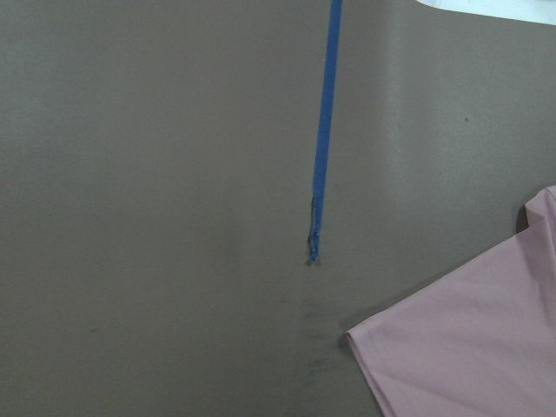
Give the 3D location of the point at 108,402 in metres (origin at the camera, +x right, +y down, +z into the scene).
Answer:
(-0.113, 0.127, 0.267)

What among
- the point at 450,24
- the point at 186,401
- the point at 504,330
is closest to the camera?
the point at 186,401

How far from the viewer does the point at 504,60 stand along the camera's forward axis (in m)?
0.366

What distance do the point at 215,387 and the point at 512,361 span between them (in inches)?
8.29

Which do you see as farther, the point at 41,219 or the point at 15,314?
the point at 41,219

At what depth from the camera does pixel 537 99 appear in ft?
1.165

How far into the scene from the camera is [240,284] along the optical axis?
295 mm

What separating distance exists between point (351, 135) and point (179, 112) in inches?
5.66

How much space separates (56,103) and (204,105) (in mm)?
121

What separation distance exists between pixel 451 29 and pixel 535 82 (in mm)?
89

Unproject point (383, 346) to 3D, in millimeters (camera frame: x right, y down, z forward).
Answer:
(74, 95, 284)

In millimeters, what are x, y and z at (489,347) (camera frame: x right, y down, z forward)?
(151, 98, 289)

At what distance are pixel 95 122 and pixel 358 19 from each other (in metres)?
0.250

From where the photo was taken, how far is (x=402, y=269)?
0.996 feet

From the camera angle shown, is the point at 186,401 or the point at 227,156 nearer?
the point at 186,401

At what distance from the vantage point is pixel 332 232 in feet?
1.016

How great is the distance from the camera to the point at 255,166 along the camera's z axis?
323mm

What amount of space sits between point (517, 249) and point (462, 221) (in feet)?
0.152

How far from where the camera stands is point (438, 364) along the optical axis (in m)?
0.284

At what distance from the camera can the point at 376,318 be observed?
0.950ft

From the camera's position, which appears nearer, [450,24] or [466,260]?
[466,260]

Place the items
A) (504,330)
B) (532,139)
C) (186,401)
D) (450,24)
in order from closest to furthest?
1. (186,401)
2. (504,330)
3. (532,139)
4. (450,24)

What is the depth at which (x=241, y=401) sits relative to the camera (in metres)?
0.271
